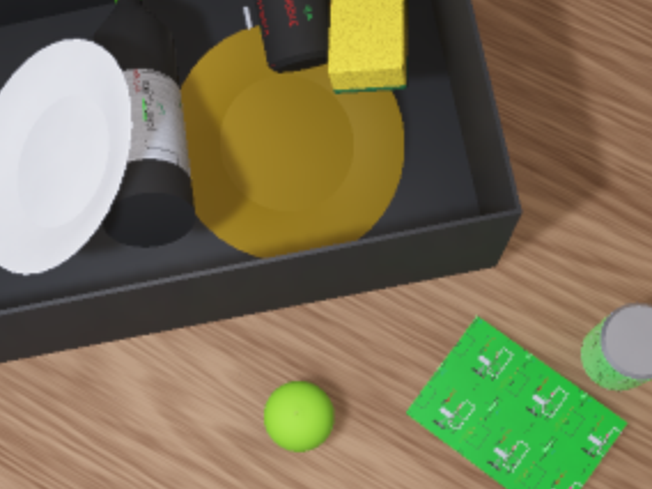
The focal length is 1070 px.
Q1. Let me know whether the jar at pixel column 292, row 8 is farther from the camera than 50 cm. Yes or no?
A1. Yes

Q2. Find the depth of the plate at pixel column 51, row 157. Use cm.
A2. It's roughly 105.2 cm from the lens.

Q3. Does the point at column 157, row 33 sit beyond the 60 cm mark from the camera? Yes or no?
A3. Yes

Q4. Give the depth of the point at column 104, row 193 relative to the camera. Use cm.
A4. Maybe 98.1 cm.

